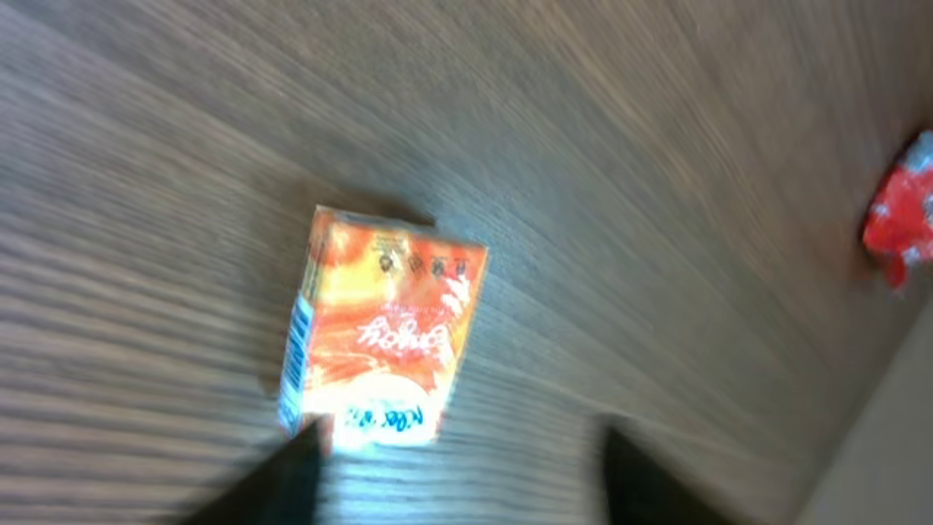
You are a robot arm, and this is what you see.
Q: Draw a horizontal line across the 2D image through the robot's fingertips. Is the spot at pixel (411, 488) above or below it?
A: below
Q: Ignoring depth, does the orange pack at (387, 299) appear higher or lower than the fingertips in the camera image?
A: higher
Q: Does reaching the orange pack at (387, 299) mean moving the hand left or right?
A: left
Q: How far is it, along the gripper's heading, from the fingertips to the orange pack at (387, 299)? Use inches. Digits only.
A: 1.9
